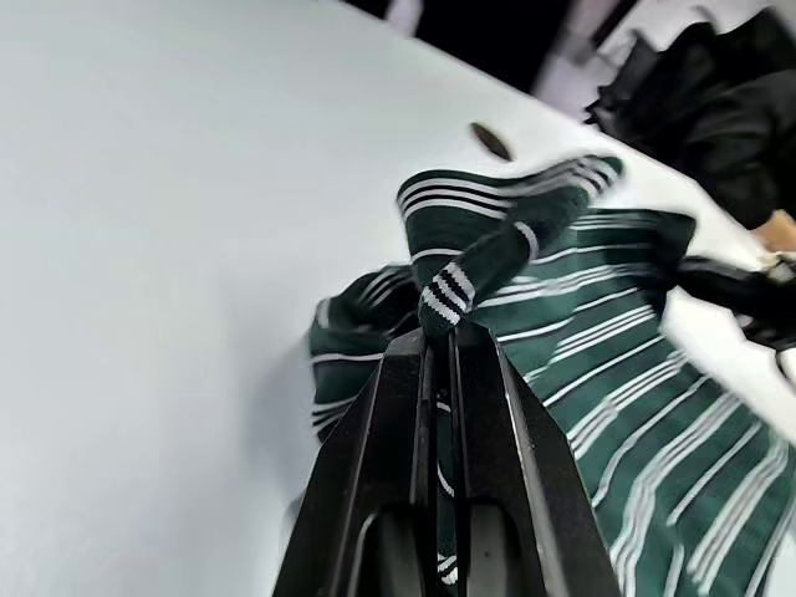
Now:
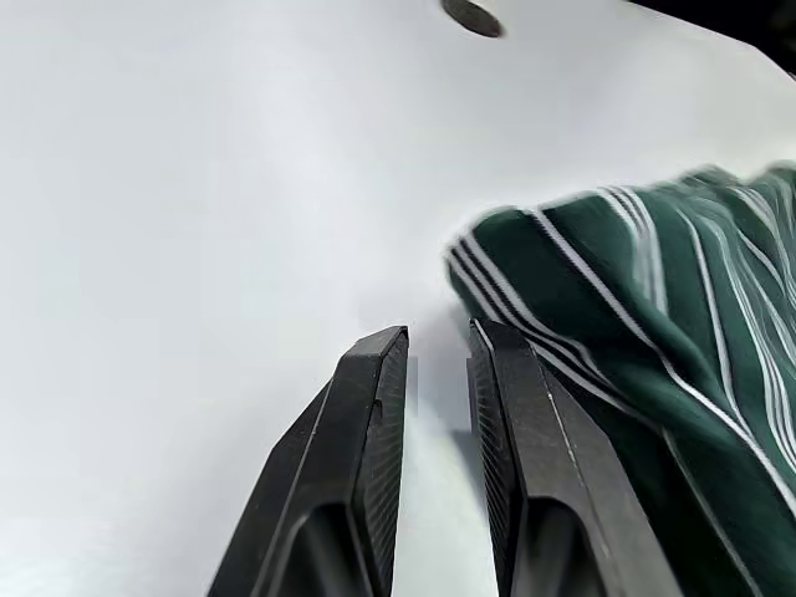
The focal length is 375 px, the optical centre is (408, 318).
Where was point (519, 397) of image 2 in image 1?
on the gripper
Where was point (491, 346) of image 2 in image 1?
on the gripper
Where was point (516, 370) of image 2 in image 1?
on the gripper
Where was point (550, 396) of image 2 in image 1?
on the gripper
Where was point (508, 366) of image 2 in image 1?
on the gripper
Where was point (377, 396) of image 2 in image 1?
on the gripper
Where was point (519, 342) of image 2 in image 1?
on the gripper
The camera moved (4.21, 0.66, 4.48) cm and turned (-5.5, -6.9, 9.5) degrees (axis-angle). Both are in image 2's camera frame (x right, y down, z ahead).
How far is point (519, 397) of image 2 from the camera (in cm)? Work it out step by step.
Same point in image 1: it moves with the camera, so can't triangulate
Depth by eye ≈ 6.5 cm
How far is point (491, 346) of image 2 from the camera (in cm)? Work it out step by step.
Same point in image 1: it moves with the camera, so can't triangulate
Depth by eye ≈ 7.8 cm
